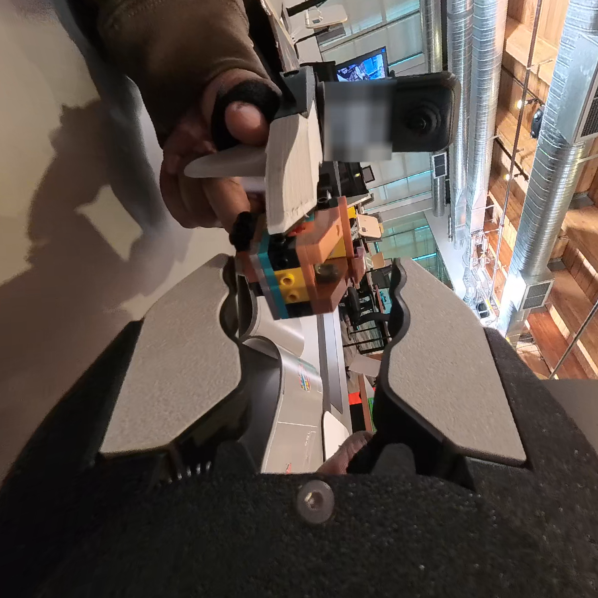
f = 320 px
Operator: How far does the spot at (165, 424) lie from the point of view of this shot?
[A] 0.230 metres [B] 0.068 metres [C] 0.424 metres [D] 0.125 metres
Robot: [B]
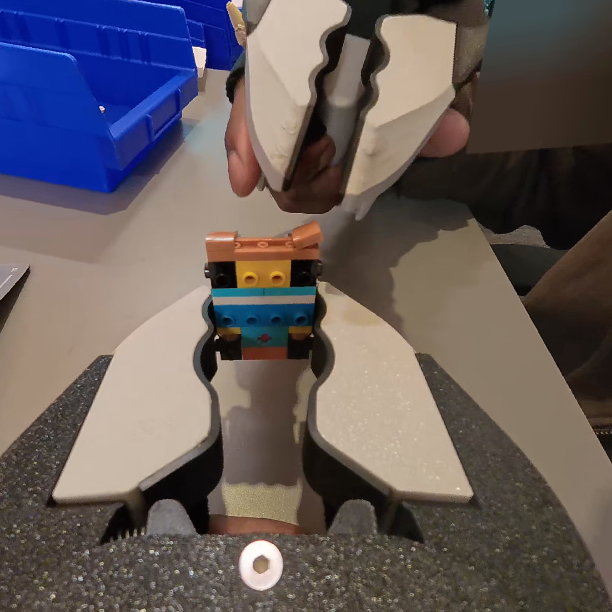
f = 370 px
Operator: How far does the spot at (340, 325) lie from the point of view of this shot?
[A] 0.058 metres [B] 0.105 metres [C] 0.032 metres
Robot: [B]
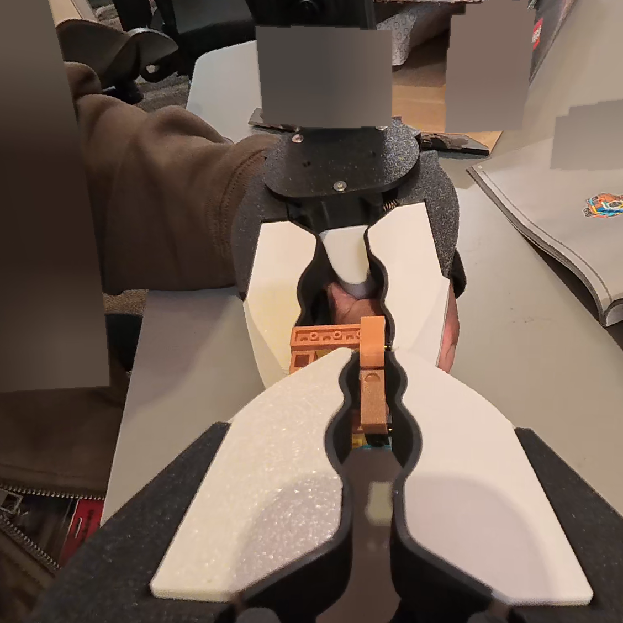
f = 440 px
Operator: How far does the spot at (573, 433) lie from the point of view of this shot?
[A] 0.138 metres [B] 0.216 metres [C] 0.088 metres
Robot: [B]
